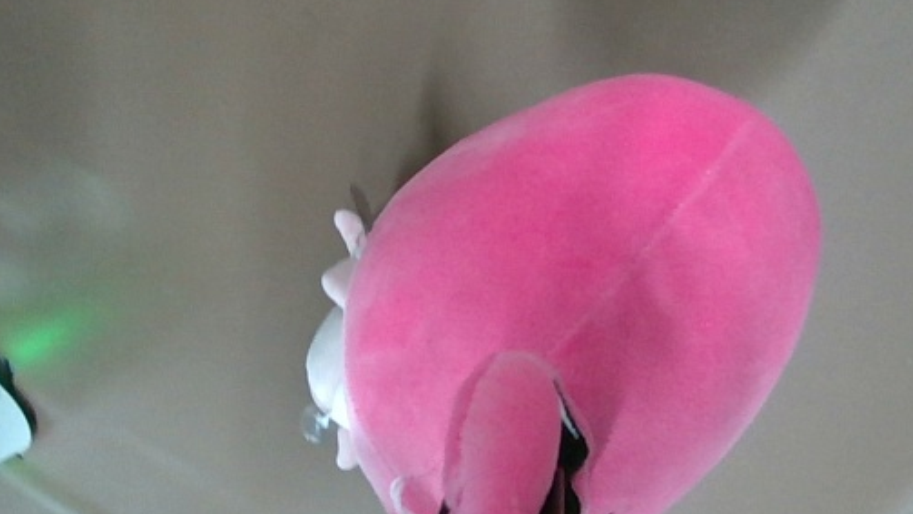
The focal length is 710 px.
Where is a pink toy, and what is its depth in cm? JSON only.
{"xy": [608, 251], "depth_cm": 18.2}
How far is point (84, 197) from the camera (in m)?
0.637
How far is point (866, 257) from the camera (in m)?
0.441
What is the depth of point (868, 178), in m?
0.416
